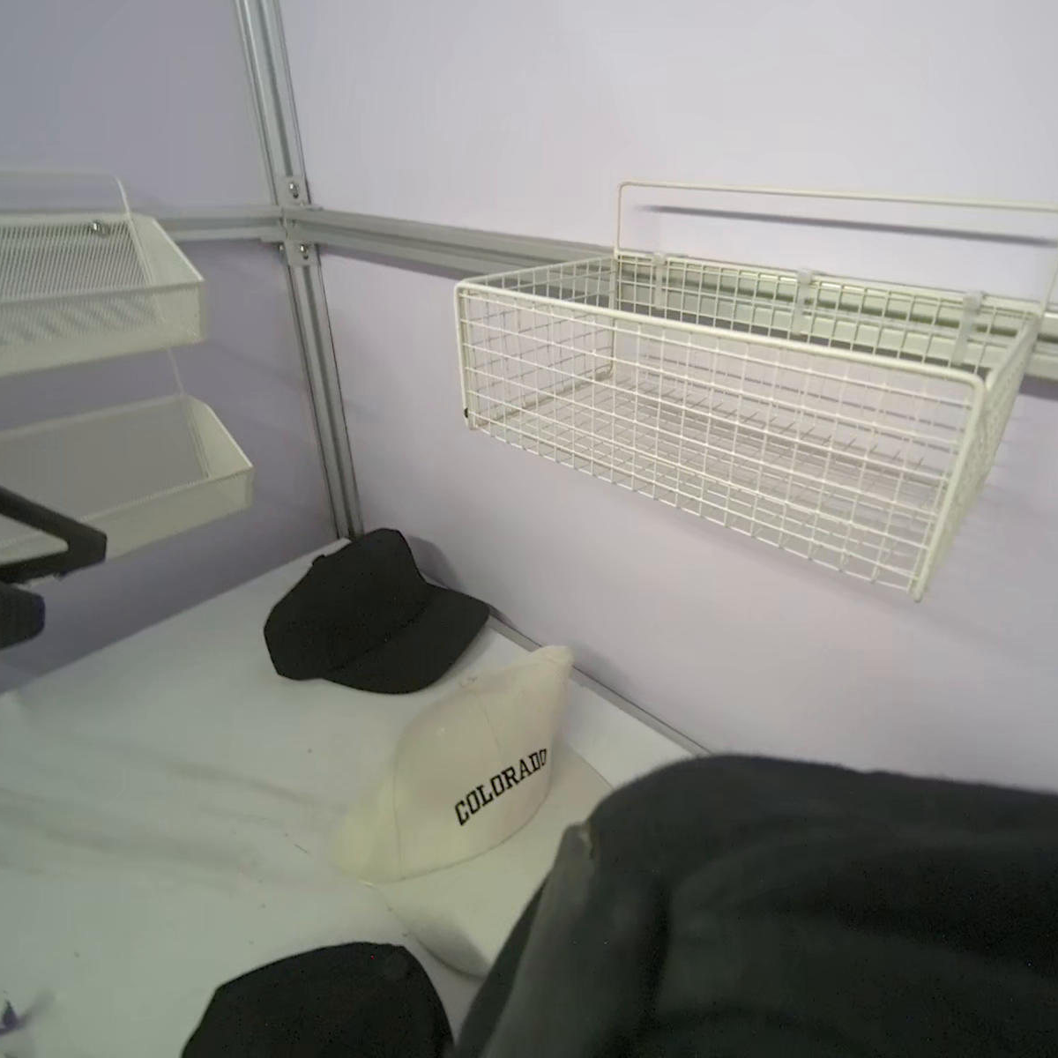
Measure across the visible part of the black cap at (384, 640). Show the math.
Physical size ≈ 17.5 cm
Edge pixels: (305, 575), (434, 682)
Size in the image = √((434 − 305)² + (682 − 575)²) = 168 px
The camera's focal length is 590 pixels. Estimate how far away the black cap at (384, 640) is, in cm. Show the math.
Distance from the camera = focal length × physical size ÷ size in the image = 590 × 17.5 ÷ 168 = 61.5 cm
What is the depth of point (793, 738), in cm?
51.1
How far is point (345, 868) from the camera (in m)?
0.454
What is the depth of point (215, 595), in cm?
78.2
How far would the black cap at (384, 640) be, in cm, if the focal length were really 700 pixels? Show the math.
Distance from the camera = focal length × physical size ÷ size in the image = 700 × 17.5 ÷ 168 = 72.9 cm
